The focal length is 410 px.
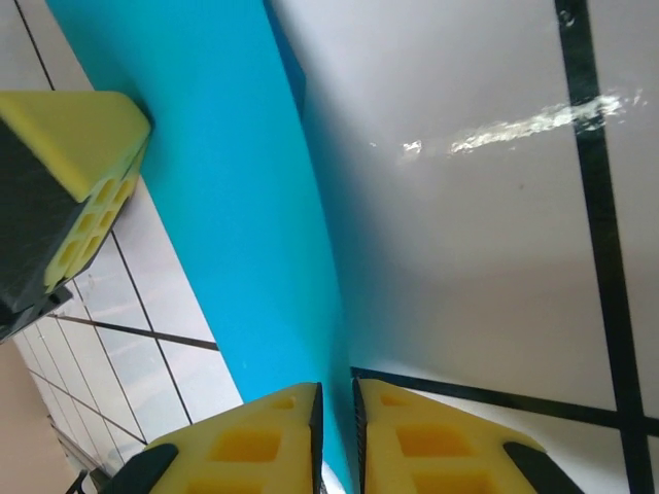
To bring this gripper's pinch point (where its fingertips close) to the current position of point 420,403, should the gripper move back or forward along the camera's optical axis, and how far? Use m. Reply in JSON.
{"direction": "back", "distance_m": 0.017}

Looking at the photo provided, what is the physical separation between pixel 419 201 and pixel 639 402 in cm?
5.3

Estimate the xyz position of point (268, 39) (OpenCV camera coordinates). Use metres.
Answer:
(-0.014, -0.047, 0.090)

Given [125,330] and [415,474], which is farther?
[125,330]

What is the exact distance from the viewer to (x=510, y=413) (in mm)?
88

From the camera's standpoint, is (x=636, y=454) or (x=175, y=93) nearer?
(x=636, y=454)

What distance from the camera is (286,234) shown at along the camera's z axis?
11.2 cm

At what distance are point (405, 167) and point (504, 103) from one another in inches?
0.88

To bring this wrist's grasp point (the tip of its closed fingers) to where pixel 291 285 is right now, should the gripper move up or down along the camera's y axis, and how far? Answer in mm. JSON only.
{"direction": "up", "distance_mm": 24}

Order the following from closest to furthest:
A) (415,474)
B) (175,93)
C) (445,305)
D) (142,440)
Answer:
(415,474)
(445,305)
(175,93)
(142,440)

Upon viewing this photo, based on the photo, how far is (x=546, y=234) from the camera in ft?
0.23

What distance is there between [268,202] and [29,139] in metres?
0.07

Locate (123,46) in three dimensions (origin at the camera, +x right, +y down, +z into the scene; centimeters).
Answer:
(-6.8, -6.7, 13.2)

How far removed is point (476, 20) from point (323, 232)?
0.05m

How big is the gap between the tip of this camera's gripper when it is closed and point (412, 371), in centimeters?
2.1

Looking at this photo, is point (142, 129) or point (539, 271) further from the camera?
point (142, 129)

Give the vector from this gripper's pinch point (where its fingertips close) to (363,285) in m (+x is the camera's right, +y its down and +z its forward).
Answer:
(0.007, -0.026, 0.010)

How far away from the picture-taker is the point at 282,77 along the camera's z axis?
9.2 cm

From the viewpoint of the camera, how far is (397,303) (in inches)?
3.85

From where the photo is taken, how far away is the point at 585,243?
67 millimetres

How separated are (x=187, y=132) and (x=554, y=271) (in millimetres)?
107

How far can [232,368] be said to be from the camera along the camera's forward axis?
0.16 metres

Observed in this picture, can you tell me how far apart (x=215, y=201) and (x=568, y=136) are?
0.10 meters

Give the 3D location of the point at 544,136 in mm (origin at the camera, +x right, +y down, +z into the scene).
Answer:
(35, -19, 66)

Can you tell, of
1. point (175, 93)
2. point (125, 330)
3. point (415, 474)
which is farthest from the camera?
point (125, 330)

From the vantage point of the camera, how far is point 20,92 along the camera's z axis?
0.11 m

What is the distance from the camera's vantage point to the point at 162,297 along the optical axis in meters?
0.19
